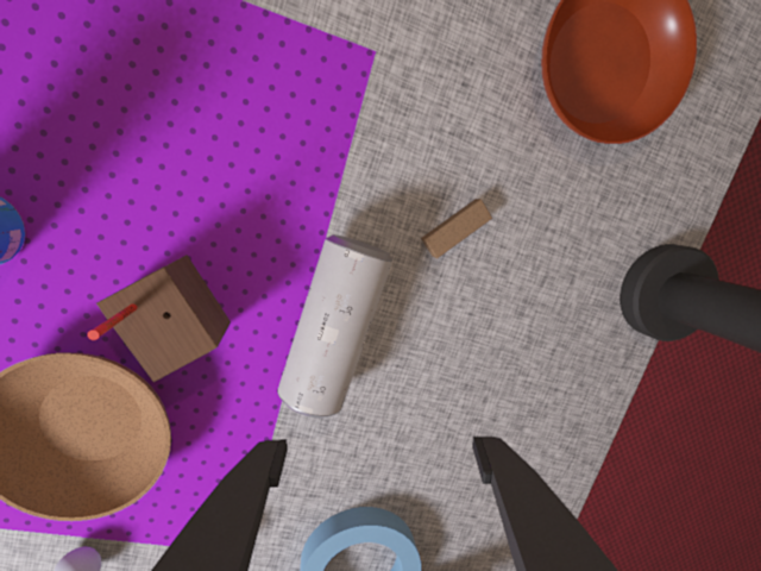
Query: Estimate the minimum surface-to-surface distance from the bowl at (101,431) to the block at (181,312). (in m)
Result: approx. 0.019 m
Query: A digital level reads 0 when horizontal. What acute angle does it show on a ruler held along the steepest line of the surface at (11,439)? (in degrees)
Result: approx. 41 degrees
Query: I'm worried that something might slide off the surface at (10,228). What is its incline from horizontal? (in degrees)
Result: approx. 90 degrees
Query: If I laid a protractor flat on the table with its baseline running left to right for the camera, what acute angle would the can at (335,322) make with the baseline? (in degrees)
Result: approx. 71 degrees
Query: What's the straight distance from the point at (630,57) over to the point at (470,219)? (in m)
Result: approx. 0.190 m
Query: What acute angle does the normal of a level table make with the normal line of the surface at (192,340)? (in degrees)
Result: approx. 0 degrees
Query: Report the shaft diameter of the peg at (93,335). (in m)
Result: approx. 0.005 m
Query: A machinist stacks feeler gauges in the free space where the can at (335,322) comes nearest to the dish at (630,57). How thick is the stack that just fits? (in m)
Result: approx. 0.169 m
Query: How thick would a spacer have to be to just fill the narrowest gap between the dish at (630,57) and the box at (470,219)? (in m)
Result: approx. 0.085 m
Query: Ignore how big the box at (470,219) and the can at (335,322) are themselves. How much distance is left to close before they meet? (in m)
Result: approx. 0.033 m
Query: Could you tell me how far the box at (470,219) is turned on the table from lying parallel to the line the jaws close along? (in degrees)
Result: approx. 34 degrees
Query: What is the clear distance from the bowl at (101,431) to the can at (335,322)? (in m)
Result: approx. 0.082 m
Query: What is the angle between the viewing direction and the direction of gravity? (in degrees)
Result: approx. 16 degrees
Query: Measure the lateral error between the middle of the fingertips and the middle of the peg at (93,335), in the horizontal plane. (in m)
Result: approx. 0.130 m
